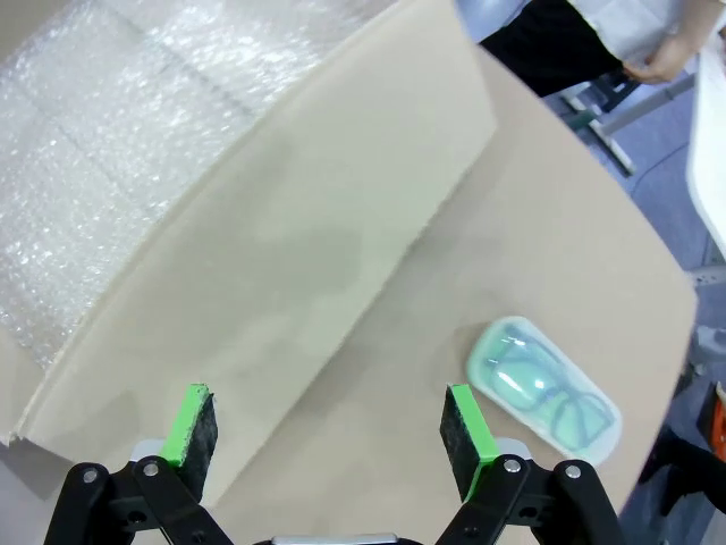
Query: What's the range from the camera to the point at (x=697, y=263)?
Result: 160.0cm
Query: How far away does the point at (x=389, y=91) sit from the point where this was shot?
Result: 20.9cm
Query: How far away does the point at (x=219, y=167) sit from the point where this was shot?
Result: 16.1cm
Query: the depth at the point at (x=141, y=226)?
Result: 23.1cm
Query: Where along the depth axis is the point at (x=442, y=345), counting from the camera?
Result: 28.3cm
